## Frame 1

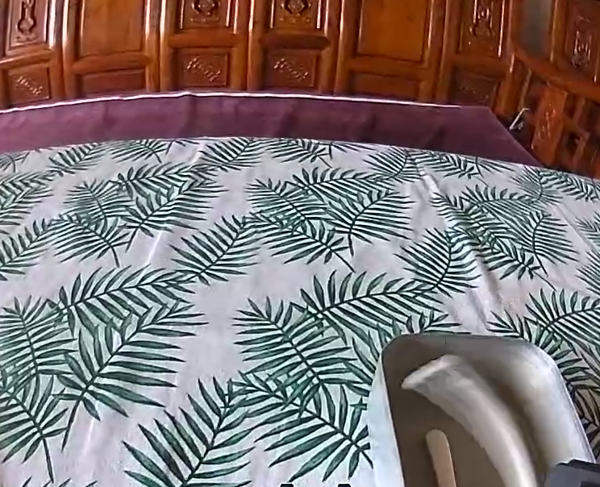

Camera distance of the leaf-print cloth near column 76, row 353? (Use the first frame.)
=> It's 13.1 inches away.
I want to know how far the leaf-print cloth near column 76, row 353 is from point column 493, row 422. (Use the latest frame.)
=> 11.6 inches or so.
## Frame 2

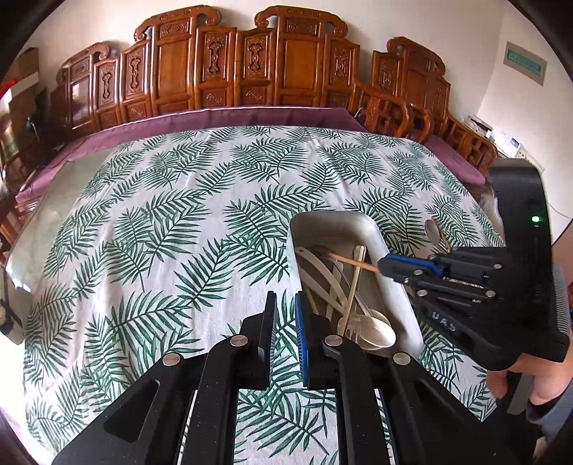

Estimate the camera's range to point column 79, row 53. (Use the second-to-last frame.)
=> Roughly 46.2 inches.
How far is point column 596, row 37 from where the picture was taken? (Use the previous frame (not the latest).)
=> Depth: 47.4 inches.
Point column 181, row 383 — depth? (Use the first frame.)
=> Approximately 12.5 inches.
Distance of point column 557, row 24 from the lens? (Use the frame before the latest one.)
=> About 47.4 inches from the camera.
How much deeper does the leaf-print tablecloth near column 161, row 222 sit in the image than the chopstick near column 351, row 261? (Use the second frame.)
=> Estimated 1.7 inches.
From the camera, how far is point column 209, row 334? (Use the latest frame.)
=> The depth is 8.9 inches.
